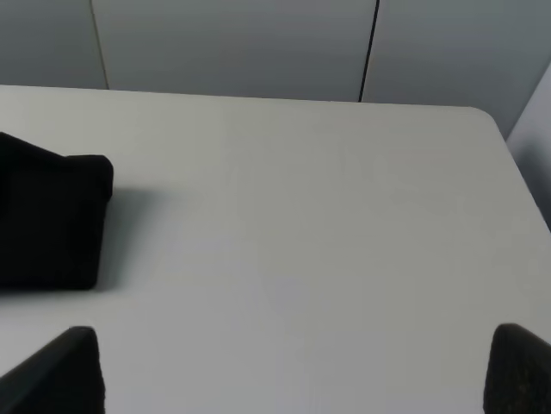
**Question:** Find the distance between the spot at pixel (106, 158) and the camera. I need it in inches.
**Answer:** 20.1

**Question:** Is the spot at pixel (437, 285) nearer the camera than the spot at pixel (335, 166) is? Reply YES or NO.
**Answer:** YES

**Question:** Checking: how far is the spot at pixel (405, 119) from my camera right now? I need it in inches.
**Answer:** 25.9

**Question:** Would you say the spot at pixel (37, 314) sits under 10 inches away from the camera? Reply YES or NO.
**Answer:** NO

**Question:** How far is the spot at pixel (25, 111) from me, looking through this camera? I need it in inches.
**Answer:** 23.7

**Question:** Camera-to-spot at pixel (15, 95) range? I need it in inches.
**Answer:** 24.5

